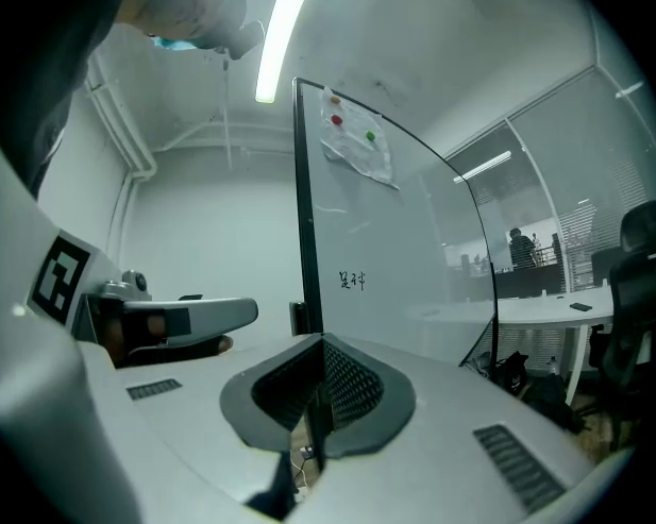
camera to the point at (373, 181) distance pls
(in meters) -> 0.32 meters
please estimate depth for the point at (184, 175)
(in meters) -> 1.73 meters
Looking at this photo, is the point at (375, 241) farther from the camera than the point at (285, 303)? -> no
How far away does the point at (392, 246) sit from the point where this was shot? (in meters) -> 0.31 meters
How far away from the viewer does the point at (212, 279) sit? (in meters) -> 1.79 meters
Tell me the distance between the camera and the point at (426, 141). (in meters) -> 1.60 meters
